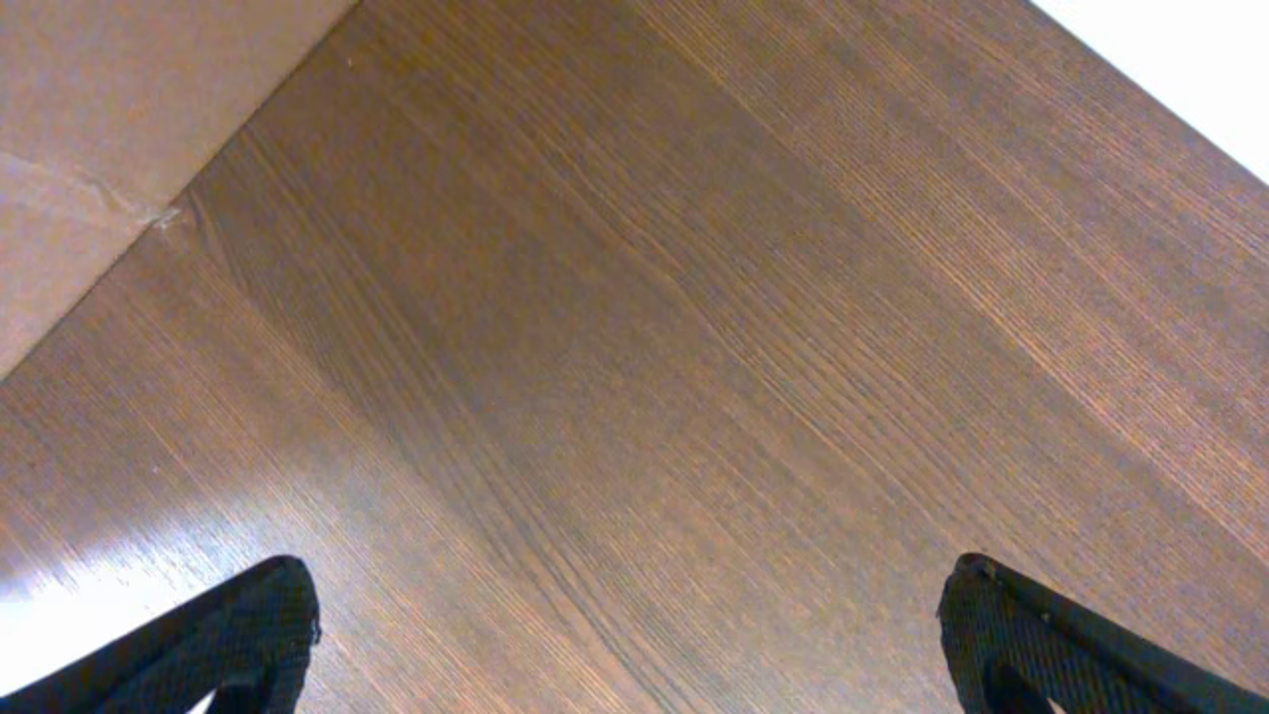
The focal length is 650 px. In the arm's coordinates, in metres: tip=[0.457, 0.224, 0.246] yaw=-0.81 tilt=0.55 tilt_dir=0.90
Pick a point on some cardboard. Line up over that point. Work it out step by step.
Cardboard: at (139, 78)
Going straight down, the gripper lands at: (675, 463)
Offset right in the picture ≈ -0.278 m
Offset up in the picture ≈ 0.198 m
Picture right, in the arm's axes = (cos(yaw), sin(yaw)) = (cos(-0.81), sin(-0.81)) = (0.689, -0.724)
Picture up, in the arm's axes = (-sin(yaw), cos(yaw)) = (0.724, 0.689)
Move = offset right × picture right + offset up × picture up = -0.278 × (0.689, -0.724) + 0.198 × (0.724, 0.689) = (-0.048, 0.338) m
Goal = tip + move = (0.457, 0.224) + (-0.048, 0.338) = (0.409, 0.562) m
Distance to move = √((-0.048)² + 0.338²) = 0.341 m
Lined up already (within 0.02 m)? 0.341 ≥ 0.02, so no
